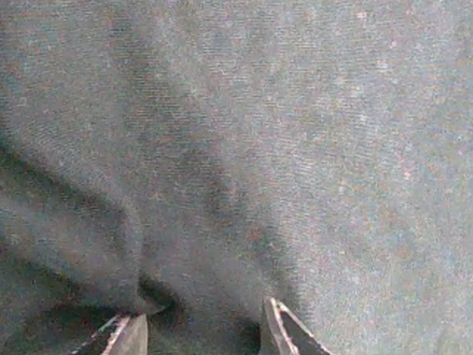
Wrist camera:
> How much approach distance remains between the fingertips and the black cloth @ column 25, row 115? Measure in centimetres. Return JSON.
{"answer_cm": 2.3}
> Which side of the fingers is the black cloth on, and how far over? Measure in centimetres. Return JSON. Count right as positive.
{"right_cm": -3.8}
